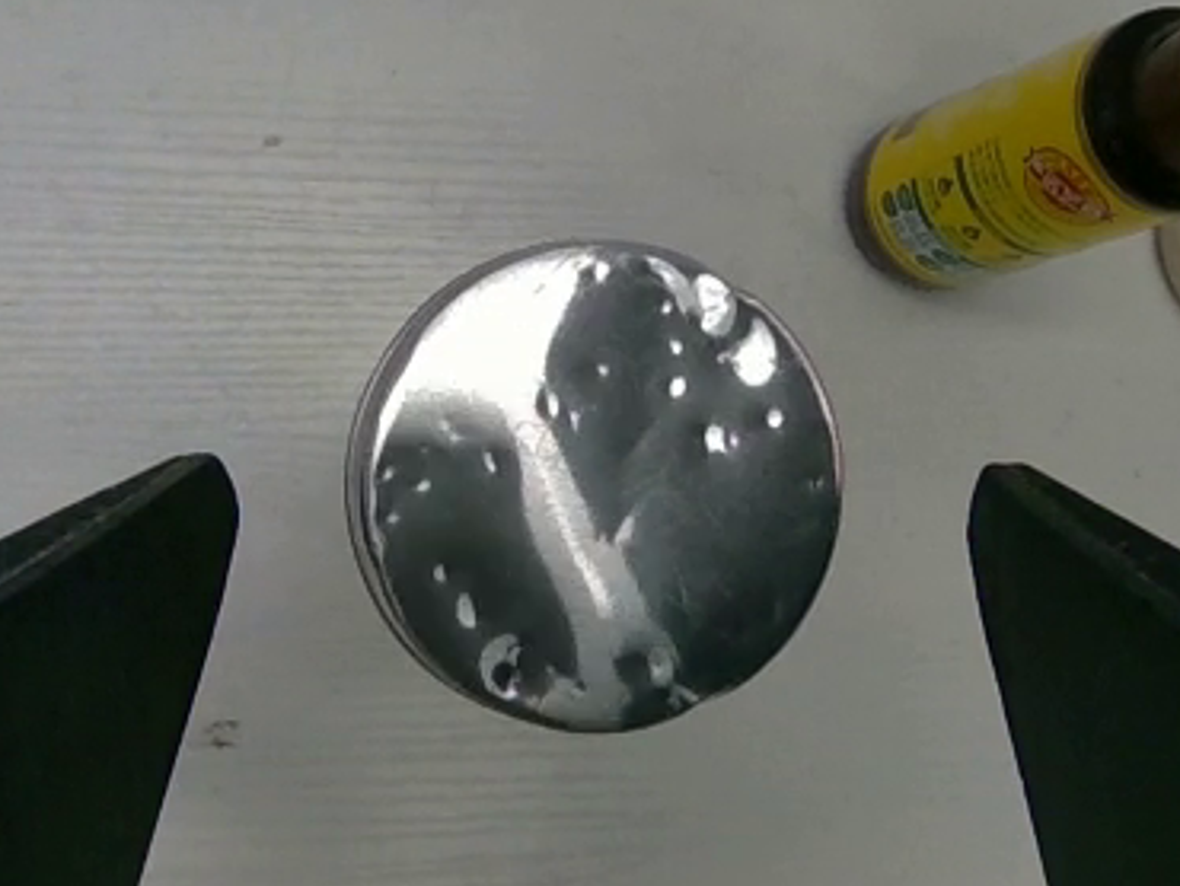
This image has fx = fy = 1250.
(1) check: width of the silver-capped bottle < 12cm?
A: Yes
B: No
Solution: A
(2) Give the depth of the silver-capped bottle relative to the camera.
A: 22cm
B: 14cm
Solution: B
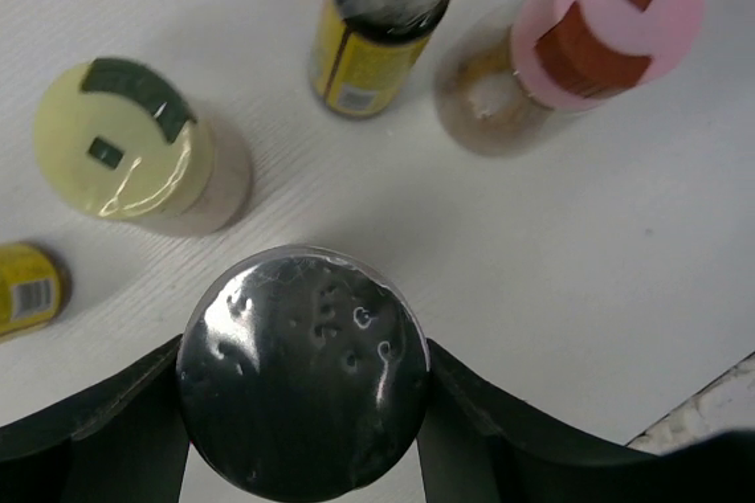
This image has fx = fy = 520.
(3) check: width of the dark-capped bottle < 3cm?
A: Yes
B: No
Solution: B
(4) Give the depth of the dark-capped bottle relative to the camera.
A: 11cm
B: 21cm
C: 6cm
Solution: A
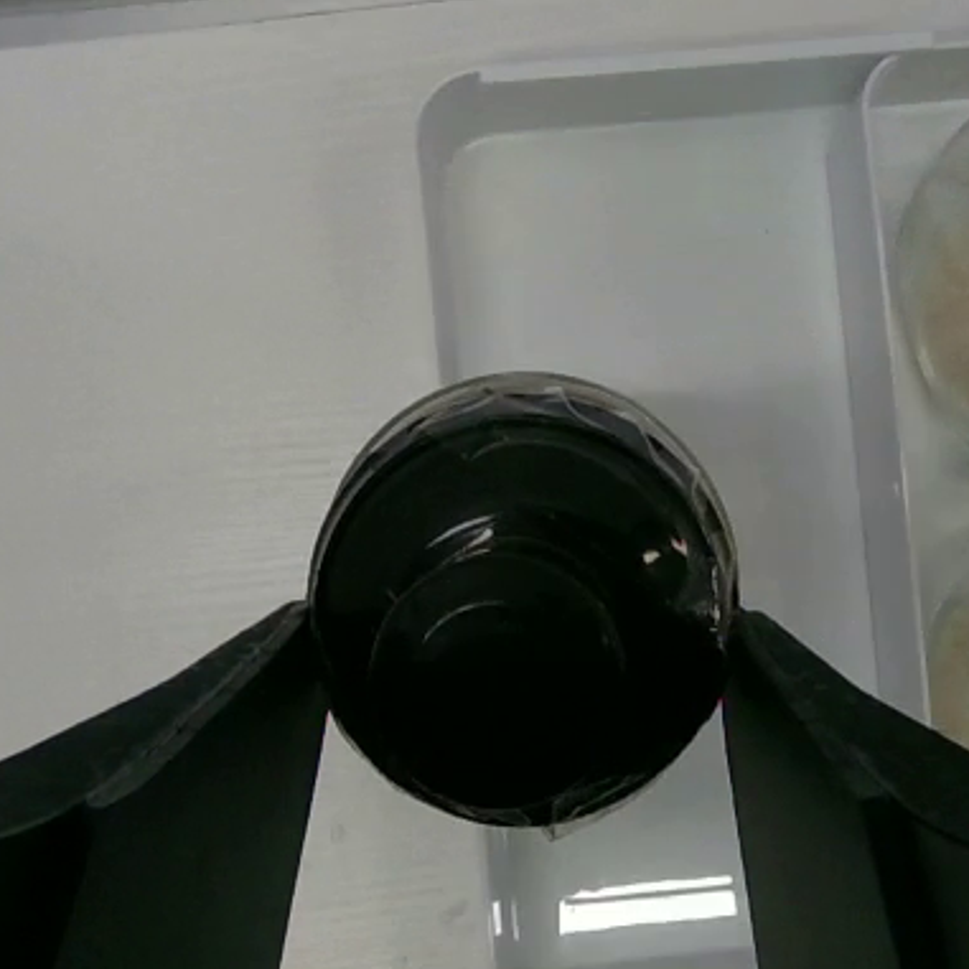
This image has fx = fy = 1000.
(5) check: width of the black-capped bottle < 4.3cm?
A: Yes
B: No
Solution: B
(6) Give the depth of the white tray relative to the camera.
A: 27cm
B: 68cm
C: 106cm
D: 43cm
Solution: A
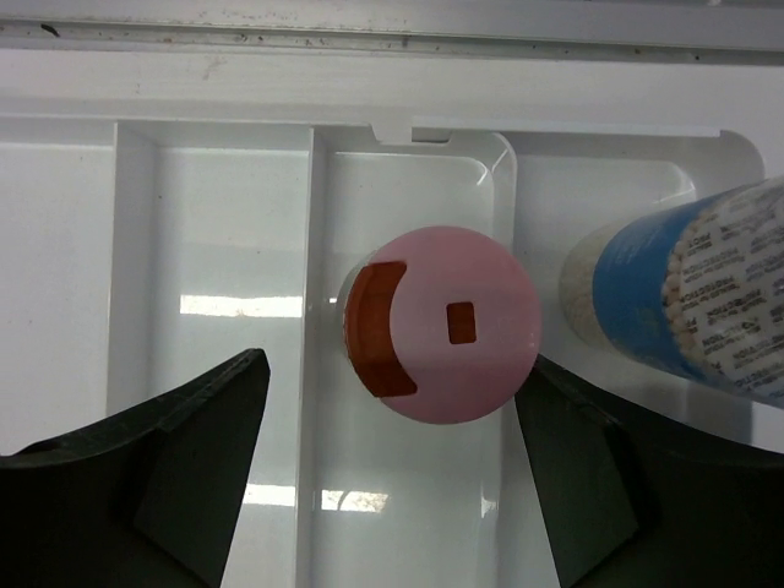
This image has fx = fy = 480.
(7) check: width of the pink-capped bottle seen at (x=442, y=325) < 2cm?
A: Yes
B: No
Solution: B
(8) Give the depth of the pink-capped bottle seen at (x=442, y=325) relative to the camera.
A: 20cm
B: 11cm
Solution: B
